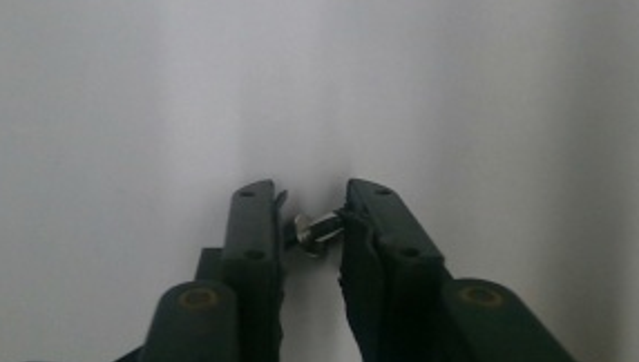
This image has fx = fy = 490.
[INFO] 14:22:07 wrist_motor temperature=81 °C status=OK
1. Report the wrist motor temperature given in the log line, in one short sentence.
The wrist motor temperature is 81 °C.
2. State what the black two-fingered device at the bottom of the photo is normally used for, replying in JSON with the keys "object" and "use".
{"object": "gripper", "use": "grasping and holding objects"}
3. Looking at this photo, what's the depth of the point near (18,90)? [cm]
10
4. How far into the scene is point (546,204), counting from the camera? [cm]
12
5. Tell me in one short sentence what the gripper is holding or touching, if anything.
It appears to be holding a small, shiny metallic object between its fingertips.
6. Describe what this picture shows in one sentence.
A black two-fingered gripper has a small shiny metallic object between its fingertips, in front of a plain pale grey background.
